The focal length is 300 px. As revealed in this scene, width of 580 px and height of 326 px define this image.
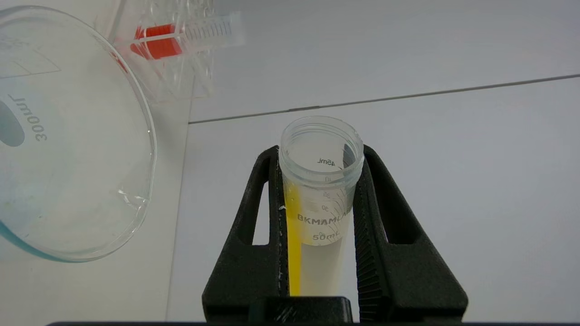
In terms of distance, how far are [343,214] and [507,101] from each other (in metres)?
0.381

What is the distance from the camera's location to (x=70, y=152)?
21.6 cm

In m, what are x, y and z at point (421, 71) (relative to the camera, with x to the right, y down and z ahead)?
(0.183, -0.135, 0.415)

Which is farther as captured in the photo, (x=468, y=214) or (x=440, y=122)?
(x=440, y=122)

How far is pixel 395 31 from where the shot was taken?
45.2 cm

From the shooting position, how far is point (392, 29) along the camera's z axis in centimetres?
45.5

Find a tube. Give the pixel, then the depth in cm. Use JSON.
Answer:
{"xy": [321, 180], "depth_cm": 10.3}

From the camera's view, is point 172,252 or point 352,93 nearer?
point 172,252

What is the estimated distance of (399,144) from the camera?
37.5 centimetres

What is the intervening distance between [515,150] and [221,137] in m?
0.373

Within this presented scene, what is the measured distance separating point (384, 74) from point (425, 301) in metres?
0.404

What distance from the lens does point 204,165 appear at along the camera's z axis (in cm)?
39.8

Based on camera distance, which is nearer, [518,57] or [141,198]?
[141,198]

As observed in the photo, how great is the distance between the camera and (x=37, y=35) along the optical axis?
0.646 feet

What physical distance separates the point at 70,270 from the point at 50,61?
0.147 meters

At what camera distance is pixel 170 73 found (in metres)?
0.320

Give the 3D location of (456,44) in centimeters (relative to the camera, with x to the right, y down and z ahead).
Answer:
(23.9, -17.9, 42.6)

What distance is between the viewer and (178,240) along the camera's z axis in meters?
0.357
